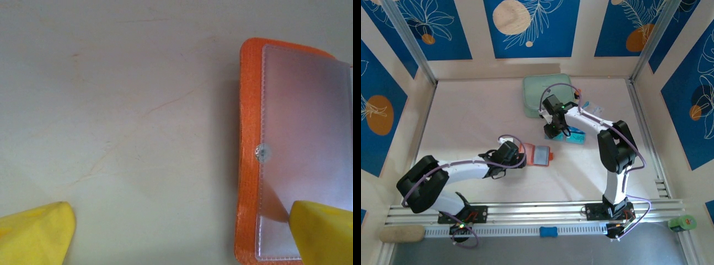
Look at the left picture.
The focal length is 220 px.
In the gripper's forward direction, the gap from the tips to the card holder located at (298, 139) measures 0.017 metres.
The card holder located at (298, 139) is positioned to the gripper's right.
